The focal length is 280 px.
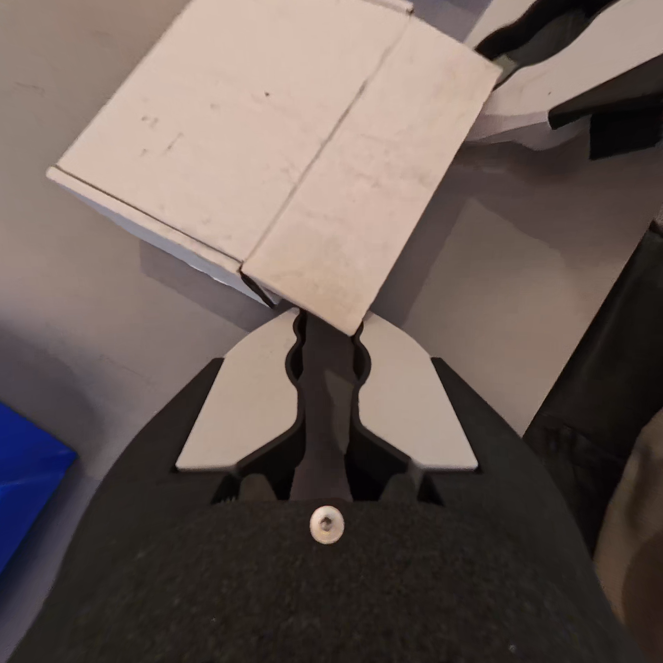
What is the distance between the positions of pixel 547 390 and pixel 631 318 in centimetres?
15.0

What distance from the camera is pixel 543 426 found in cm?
21.1

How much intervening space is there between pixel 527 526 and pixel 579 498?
222mm

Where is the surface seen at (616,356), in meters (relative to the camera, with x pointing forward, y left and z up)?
(0.215, -0.220, -0.020)

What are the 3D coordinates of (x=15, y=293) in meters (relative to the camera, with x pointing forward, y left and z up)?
(0.175, 0.199, 0.024)

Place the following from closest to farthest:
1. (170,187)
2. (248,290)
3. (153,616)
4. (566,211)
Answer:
(153,616) → (170,187) → (248,290) → (566,211)

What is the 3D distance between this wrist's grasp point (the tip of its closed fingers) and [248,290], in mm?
44

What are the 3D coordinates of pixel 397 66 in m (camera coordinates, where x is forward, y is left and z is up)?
(0.128, -0.030, 0.122)

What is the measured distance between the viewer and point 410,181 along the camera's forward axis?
12.0cm

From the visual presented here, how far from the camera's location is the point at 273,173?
11.9cm

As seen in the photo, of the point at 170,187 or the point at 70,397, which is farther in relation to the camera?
the point at 70,397

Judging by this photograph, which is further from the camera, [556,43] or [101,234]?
[101,234]

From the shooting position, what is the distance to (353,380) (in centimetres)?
15.2

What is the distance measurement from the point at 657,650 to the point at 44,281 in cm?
41.0

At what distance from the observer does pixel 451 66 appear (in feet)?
0.423

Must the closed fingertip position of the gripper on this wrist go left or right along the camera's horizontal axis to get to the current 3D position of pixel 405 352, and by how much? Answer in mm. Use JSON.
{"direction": "right", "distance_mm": 27}

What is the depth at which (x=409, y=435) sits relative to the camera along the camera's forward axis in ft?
0.225

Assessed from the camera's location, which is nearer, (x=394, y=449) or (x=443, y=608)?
(x=443, y=608)

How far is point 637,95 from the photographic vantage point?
0.103 meters

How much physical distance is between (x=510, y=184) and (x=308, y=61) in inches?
5.19

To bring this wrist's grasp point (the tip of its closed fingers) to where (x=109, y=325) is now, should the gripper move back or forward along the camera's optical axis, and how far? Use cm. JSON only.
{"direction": "forward", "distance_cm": 2.4}

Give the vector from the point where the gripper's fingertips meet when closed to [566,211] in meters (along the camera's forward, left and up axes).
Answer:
(0.021, -0.140, 0.061)

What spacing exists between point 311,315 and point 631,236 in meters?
0.188

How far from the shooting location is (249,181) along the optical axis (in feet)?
0.390

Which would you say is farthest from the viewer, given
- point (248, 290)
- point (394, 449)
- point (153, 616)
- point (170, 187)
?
point (248, 290)

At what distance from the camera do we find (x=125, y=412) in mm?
156

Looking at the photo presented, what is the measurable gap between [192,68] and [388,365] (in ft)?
0.531
